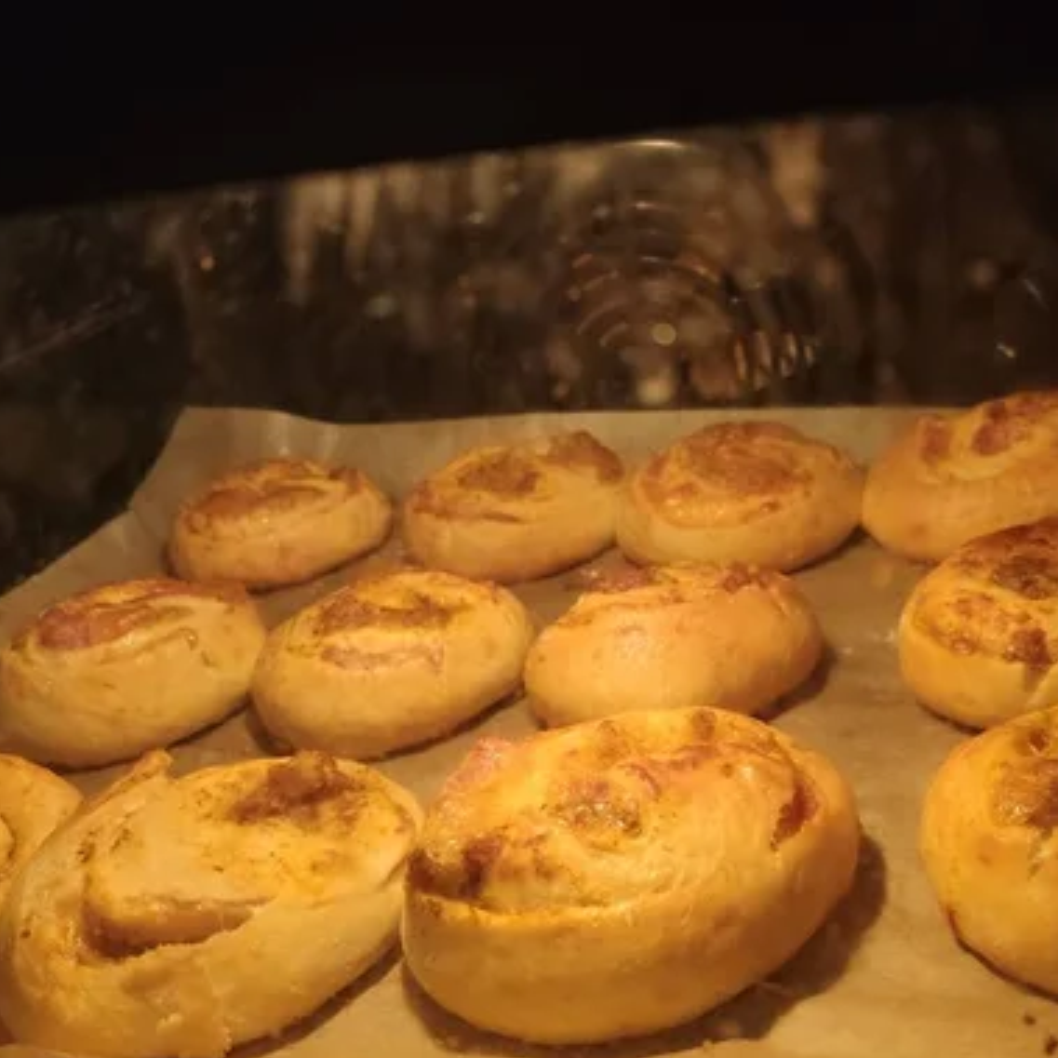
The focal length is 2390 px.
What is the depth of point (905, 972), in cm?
46.9
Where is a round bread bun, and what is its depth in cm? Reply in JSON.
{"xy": [621, 875], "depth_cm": 45.9}
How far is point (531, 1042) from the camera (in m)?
0.461
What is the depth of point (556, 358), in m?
0.595
